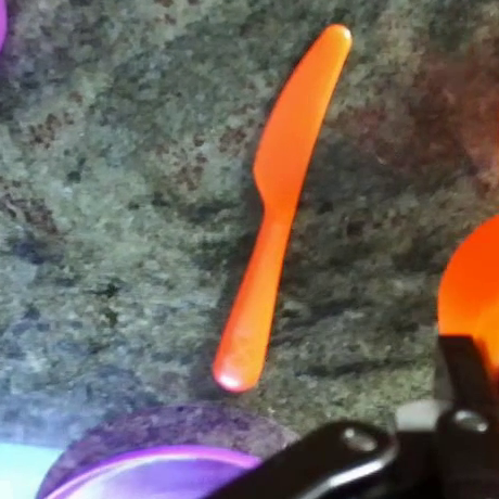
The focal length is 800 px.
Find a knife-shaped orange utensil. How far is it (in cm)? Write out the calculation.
Position in the image: (304, 101)
Edge pixels: (224, 388), (322, 32)
Span in pixels = √((322 - 224)² + (388 - 32)²) = 369 px
Real span ≈ 16.7 cm
Distance = focal length · real span / span in pixels = 800 · 16.7 / 369 = 36.2 cm
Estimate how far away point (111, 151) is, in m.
0.34
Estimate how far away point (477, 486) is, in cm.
10.1
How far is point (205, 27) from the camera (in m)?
0.32
